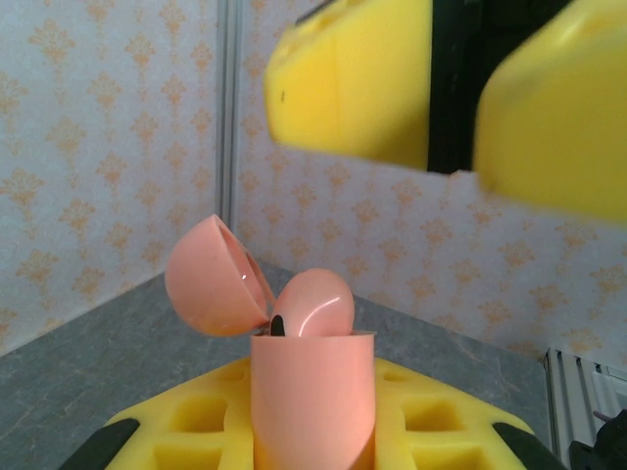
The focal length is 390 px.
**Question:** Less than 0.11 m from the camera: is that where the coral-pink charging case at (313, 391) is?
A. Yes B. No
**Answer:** A

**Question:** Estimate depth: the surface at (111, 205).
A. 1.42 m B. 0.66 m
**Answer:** B

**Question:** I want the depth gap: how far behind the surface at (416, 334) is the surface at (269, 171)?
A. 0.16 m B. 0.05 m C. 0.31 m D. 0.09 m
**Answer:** A

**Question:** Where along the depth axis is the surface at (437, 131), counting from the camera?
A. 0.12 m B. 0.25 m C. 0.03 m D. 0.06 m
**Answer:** A

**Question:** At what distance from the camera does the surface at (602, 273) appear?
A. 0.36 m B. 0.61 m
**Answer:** B

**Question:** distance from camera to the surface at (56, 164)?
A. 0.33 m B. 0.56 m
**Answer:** B

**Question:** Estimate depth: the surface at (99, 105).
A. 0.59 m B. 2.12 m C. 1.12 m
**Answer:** A

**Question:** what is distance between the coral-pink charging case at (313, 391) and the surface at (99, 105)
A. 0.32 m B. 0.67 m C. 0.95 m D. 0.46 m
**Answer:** B

